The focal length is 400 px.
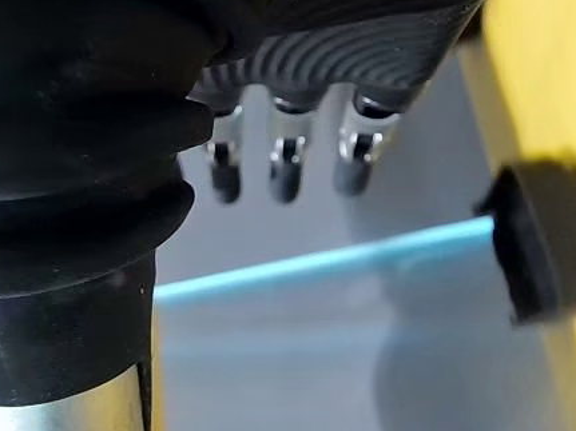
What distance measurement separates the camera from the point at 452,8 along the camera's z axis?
0.083m

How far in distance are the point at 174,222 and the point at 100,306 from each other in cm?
2.0

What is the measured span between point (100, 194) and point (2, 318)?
26 mm

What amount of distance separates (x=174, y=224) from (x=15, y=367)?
1.46 inches

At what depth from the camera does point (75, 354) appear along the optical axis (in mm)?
66

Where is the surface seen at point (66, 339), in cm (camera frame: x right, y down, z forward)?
(-3.8, 2.1, 6.4)

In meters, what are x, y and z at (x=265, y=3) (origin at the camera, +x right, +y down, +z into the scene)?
(-0.004, -0.033, 0.065)

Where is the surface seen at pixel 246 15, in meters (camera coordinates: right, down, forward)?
(-0.006, -0.030, 0.063)

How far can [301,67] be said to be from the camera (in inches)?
3.52

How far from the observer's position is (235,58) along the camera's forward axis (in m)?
0.071

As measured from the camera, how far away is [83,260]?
0.057 meters

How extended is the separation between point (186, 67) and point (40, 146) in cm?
2.5

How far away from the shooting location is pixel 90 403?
2.84 inches

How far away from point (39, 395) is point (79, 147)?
0.160 ft

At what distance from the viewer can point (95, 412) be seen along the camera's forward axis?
7.3cm

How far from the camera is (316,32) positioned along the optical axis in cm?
8.2

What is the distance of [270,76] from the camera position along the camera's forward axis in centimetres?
9.2
